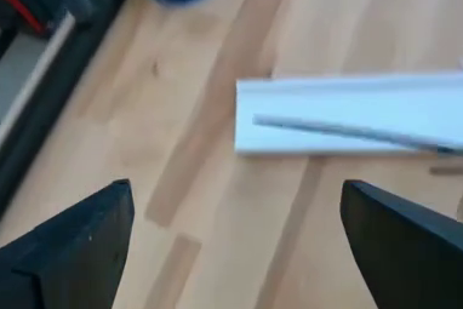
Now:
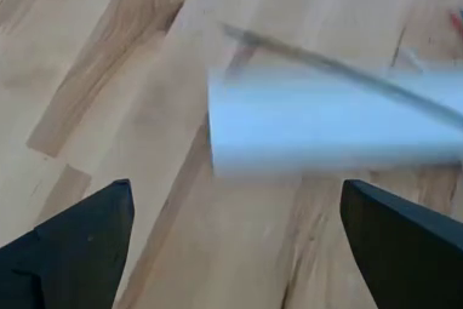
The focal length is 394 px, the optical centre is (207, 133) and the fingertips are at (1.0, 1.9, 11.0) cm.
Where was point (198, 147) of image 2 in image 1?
[296, 212]
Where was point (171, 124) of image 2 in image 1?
[270, 191]
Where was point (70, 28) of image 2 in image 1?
[173, 109]
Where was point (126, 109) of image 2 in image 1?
[228, 180]
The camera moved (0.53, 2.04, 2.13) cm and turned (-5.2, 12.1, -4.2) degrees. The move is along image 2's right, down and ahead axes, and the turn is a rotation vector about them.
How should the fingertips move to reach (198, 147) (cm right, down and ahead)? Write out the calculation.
Match in image 1: (296, 212)
Lens distortion: small
With the camera's turn undone = (296, 212) rotated by (5.2, -12.1, 4.2) degrees = (206, 177)
Disparity in y = 177 − 147 = 30 px
Pixels from centre = 177 − 133 = 44 px
Depth = (focal length × move down − pixels from centre × move ahead) / disparity = (394 × 2.04 − 44 × 2.13) / 30 = (803.76 − 93.72) / 30 = 710.04 / 30 = 23.7 cm
Right of the camera = (x − centre x) × depth / focal length = (198 − 207) × 23.7 / 394 = -0.5 cm
Down from the camera = (y − centre y) × depth / focal length = (147 − 133) × 23.7 / 394 = 0.8 cm
From the fingertips = (right, down, depth) − fingertips = (-0.5, 0.8, 23.7) − (1.0, 1.9, 11.0) = (-1.5, -1.1, 12.7) cm
Between the fingers? no
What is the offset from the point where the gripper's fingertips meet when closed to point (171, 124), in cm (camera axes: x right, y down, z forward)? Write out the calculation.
Match in image 1: (270, 191)
Lens distortion: small
With the camera's turn undone = (270, 191) rotated by (5.2, -12.1, 4.2) degrees = (183, 156)
Disparity in y = 156 − 124 = 32 px
Pixels from centre = 156 − 133 = 23 px
Depth = (focal length × move down − pixels from centre × move ahead) / disparity = (394 × 2.04 − 23 × 2.13) / 32 = (803.76 − 48.99) / 32 = 754.77 / 32 = 23.6 cm
Right of the camera = (x − centre x) × depth / focal length = (171 − 207) × 23.6 / 394 = -2.2 cm
Down from the camera = (y − centre y) × depth / focal length = (124 − 133) × 23.6 / 394 = -0.5 cm
From the fingertips = (right, down, depth) − fingertips = (-2.2, -0.5, 23.6) − (1.0, 1.9, 11.0) = (-3.2, -2.4, 12.6) cm
Between the fingers? no
